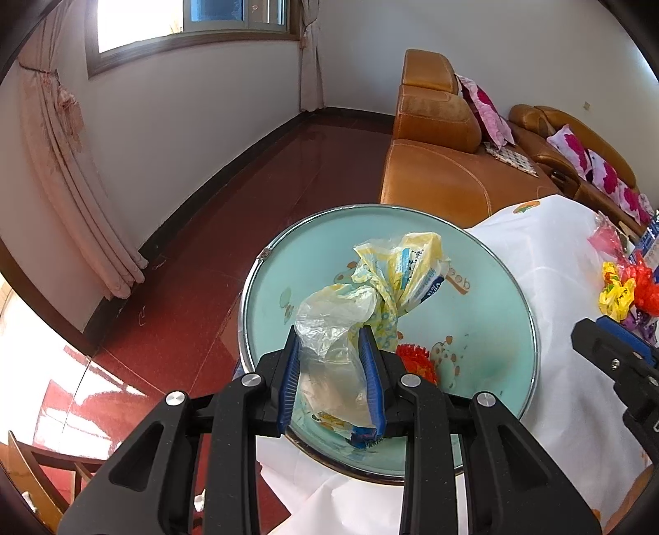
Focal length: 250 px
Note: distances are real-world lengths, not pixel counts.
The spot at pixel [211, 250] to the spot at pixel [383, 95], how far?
2.115m
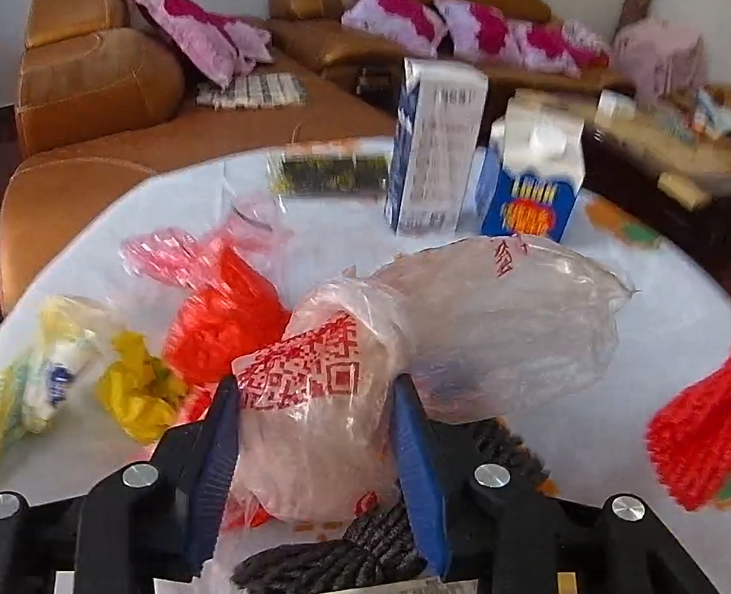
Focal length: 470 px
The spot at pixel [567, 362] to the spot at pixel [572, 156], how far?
0.238m
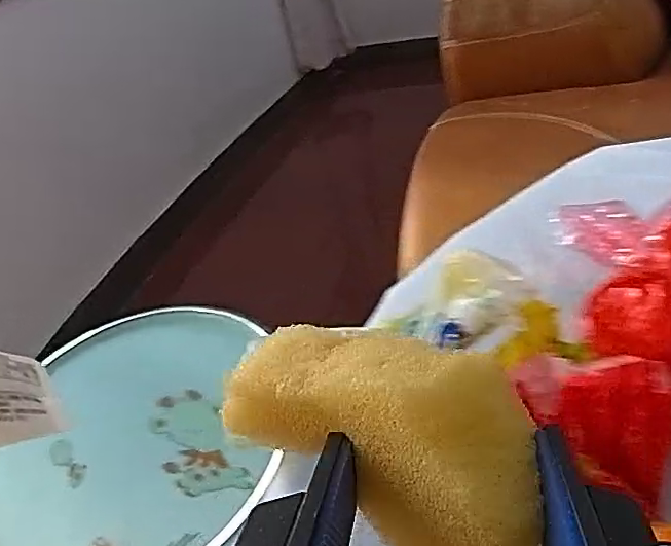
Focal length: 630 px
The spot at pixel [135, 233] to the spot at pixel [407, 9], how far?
1.555m
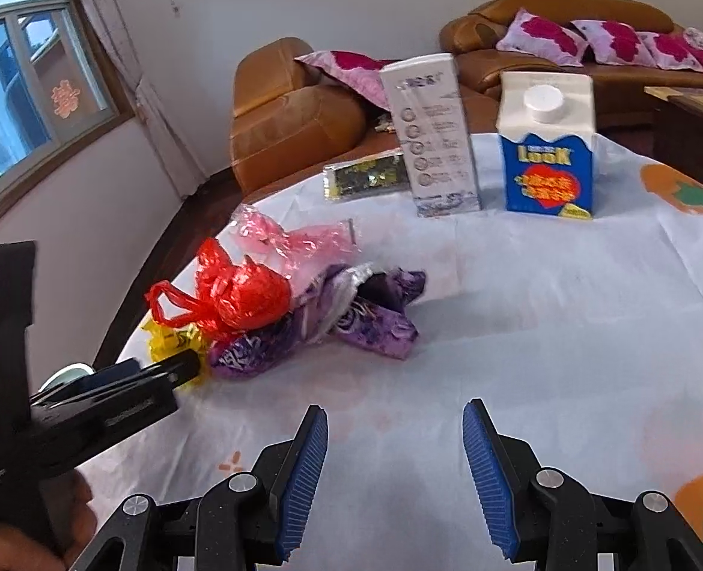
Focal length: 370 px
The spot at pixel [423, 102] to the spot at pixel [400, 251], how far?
0.115m
